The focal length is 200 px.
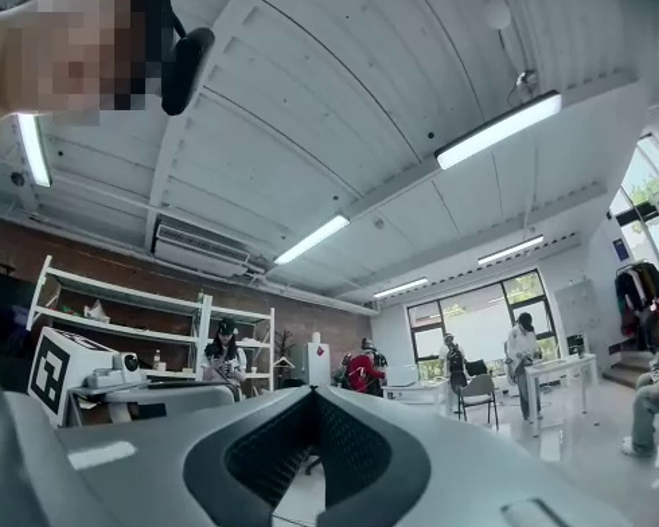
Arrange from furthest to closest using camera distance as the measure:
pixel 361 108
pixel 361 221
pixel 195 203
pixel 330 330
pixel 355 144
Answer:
pixel 330 330
pixel 361 221
pixel 195 203
pixel 355 144
pixel 361 108

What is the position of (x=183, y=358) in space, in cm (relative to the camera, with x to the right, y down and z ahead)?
(-205.6, 129.0, 226.7)

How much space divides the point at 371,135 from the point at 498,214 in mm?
2365

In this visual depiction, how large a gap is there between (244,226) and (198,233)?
65.1 cm

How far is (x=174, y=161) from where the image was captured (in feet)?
5.304

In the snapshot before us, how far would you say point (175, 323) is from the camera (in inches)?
95.23

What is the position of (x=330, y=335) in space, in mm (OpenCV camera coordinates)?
(25, 1719, 4669)

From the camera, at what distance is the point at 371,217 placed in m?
2.689

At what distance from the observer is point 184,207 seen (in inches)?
85.73

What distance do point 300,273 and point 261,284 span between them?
862 mm

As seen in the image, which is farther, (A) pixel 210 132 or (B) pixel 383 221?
(B) pixel 383 221

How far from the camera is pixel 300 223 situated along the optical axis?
2727mm

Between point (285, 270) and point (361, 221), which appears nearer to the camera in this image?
point (361, 221)

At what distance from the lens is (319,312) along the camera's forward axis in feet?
15.405

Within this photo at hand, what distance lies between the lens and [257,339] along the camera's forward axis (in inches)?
127.98

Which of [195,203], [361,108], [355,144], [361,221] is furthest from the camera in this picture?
[361,221]

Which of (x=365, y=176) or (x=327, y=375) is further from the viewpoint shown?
(x=327, y=375)

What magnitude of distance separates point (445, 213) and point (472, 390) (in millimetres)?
2381

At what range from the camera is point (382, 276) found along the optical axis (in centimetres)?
414.2

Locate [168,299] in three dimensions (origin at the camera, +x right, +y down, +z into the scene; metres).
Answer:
(-1.929, 0.382, 2.016)

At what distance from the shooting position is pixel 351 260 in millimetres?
3714

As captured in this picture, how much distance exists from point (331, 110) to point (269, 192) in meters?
1.084

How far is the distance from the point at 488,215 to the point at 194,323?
4.639 m
